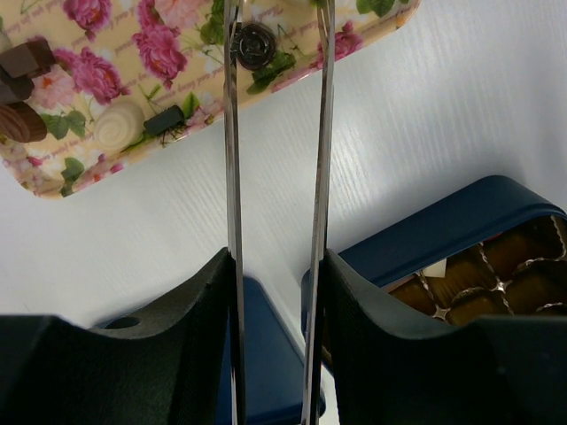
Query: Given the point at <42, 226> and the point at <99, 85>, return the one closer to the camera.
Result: The point at <99, 85> is nearer the lens.
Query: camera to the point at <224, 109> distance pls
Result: About 22.5 cm.
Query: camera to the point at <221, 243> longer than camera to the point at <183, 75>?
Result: yes
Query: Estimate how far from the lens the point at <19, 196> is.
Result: It's about 26.8 cm away.
